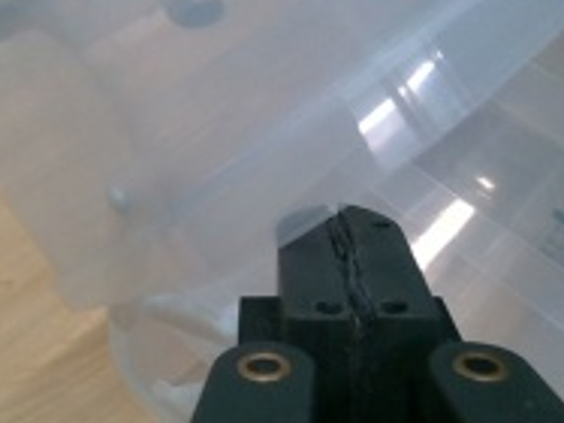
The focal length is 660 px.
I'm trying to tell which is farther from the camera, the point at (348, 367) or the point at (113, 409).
The point at (113, 409).
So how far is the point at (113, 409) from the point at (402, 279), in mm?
Approx. 265 millimeters.
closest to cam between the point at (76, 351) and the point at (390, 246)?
The point at (390, 246).
